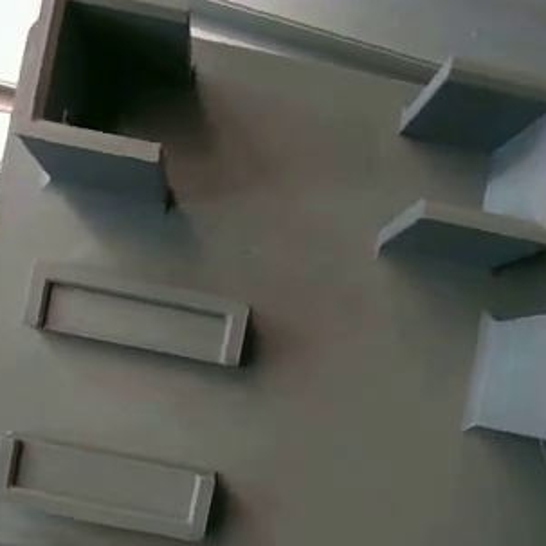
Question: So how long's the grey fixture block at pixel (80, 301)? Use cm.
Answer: 5.8 centimeters.

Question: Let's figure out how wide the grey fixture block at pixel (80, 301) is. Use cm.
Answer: 1.7 centimeters.

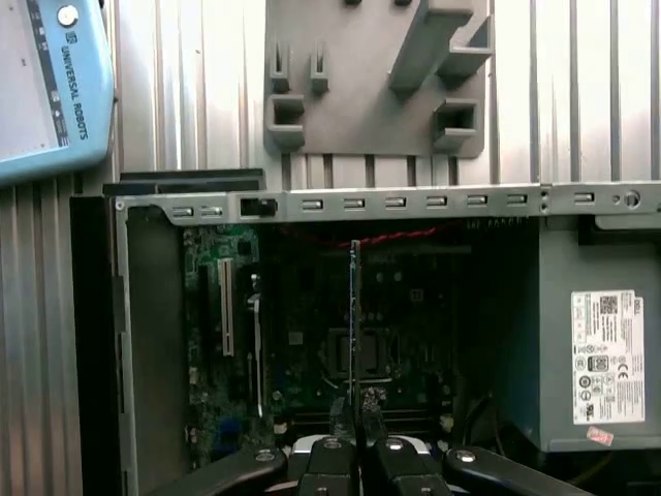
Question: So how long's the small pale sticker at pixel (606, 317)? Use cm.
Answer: 7.8 centimeters.

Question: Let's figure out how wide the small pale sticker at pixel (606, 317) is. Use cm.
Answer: 4.2 centimeters.

